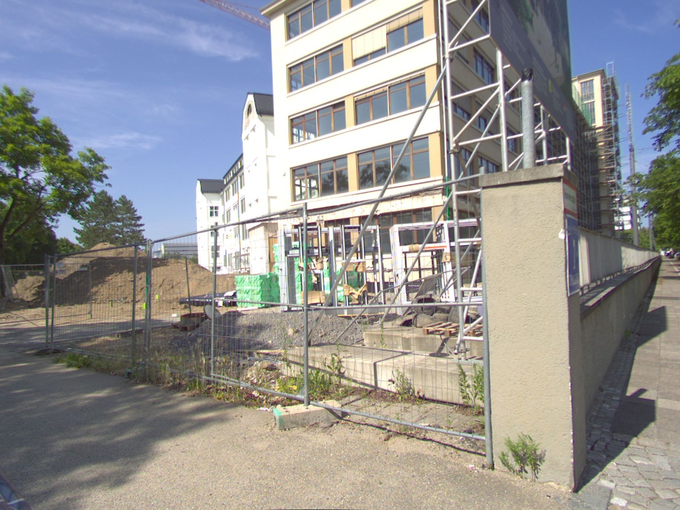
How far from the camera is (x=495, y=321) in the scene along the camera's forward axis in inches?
311

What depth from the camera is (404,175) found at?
3597 cm

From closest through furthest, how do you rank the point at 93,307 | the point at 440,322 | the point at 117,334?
the point at 440,322, the point at 117,334, the point at 93,307

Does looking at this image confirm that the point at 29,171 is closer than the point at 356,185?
Yes

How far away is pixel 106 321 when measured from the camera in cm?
1494

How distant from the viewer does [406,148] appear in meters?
4.96

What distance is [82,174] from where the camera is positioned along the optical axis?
78.1 ft

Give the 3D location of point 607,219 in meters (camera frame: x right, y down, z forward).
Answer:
(39.57, -5.12, 65.19)

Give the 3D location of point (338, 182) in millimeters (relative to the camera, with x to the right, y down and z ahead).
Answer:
(-148, -6035, 36339)

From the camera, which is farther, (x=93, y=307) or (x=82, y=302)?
(x=82, y=302)

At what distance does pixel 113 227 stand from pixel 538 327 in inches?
3320

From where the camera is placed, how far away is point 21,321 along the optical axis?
15.4m

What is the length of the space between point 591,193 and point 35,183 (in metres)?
70.0

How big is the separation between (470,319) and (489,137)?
3.75m

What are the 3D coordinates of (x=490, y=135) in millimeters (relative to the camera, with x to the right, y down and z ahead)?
(1487, -1147, 4284)

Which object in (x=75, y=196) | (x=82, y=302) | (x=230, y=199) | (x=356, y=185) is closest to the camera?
(x=82, y=302)

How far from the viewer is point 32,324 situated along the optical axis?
47.1ft

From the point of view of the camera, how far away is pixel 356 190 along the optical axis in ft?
92.1

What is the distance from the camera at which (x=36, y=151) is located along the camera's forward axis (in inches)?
833

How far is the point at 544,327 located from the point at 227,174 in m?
76.2

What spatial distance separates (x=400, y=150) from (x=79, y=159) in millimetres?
25034

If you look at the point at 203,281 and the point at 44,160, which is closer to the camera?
the point at 203,281

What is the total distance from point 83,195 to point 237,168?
4847cm
